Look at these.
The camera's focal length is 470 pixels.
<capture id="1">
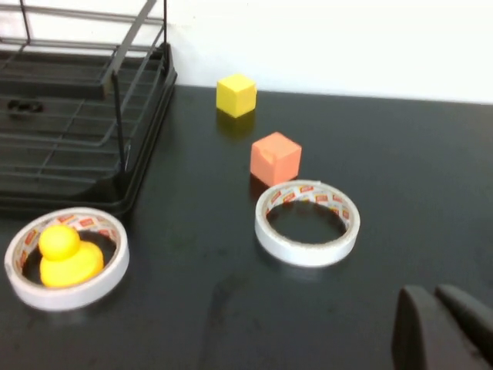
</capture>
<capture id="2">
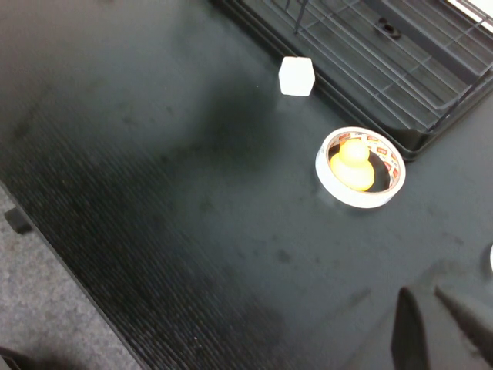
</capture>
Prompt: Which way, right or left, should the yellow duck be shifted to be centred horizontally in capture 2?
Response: left

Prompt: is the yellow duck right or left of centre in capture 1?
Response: left

